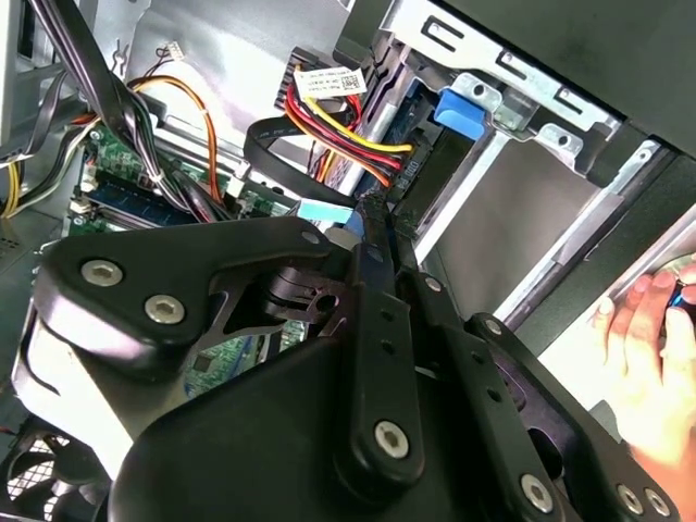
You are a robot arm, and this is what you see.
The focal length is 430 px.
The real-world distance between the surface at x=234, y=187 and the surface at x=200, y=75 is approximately 8.5 centimetres.
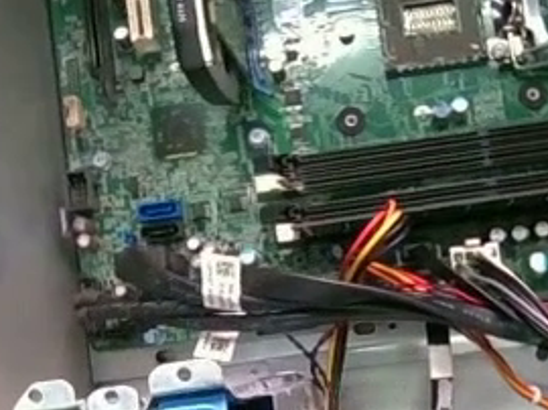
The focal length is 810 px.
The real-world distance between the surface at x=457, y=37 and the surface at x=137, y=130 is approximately 13.7 centimetres.
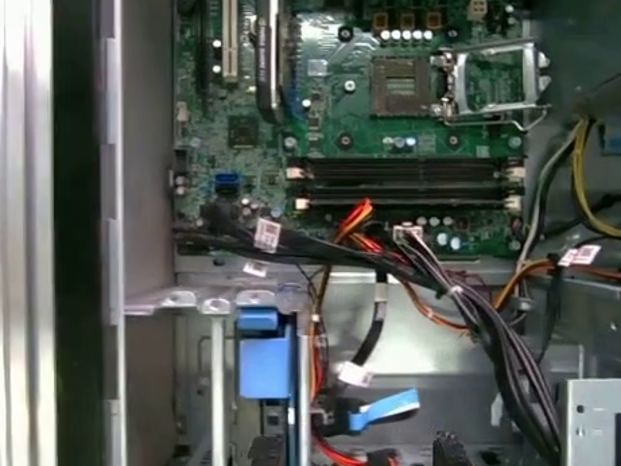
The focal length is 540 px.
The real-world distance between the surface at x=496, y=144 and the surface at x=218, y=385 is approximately 25.1 centimetres.
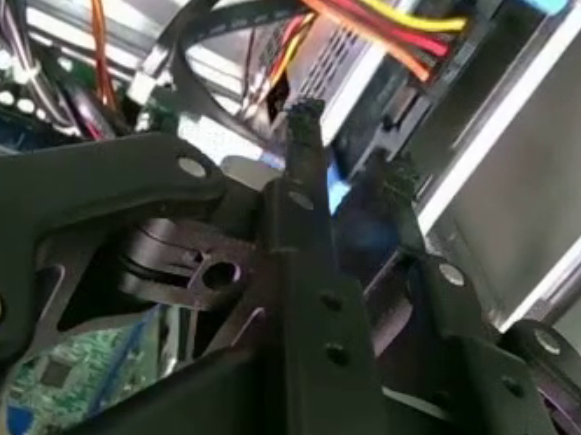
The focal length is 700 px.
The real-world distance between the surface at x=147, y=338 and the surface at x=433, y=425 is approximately 28.8 centimetres.
